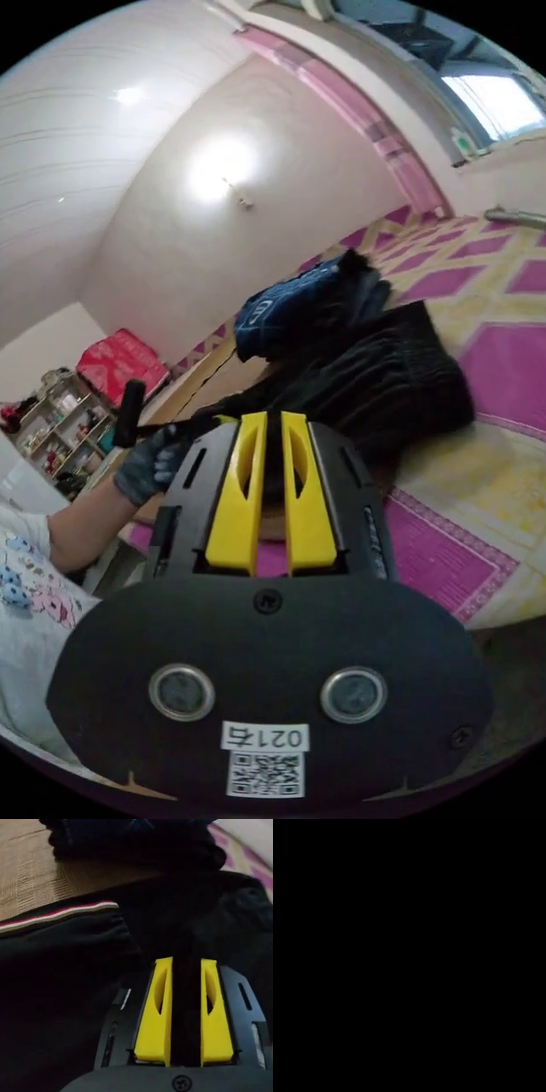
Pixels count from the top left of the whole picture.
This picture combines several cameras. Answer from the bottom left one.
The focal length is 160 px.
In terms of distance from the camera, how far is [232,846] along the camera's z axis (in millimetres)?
681

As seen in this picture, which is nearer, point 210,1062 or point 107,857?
point 210,1062

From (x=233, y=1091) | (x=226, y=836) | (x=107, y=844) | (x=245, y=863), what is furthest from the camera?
(x=226, y=836)

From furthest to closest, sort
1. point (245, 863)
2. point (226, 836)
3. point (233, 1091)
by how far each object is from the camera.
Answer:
point (226, 836)
point (245, 863)
point (233, 1091)

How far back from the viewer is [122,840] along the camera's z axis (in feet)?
0.889

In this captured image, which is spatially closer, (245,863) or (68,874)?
(68,874)

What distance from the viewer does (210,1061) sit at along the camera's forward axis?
54mm

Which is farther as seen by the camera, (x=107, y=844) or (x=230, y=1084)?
(x=107, y=844)

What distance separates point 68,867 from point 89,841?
0.086 metres

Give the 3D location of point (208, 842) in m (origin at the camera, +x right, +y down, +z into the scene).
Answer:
(0.149, -0.270, 0.303)

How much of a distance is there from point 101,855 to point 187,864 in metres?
0.189

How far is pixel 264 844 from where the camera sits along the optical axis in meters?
0.682

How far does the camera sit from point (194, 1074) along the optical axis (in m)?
0.045

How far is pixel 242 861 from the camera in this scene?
1.910 ft

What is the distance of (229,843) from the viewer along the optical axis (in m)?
0.692

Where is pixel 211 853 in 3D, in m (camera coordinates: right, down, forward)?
(0.159, -0.245, 0.311)

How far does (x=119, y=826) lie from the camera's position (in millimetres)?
243

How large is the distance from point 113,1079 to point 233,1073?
0.043 m

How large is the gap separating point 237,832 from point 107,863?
3.563 ft

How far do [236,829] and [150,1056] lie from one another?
1.355 metres

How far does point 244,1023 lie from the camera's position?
2.41 inches

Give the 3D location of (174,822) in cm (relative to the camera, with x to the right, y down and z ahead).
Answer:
(5.6, -26.6, 26.0)
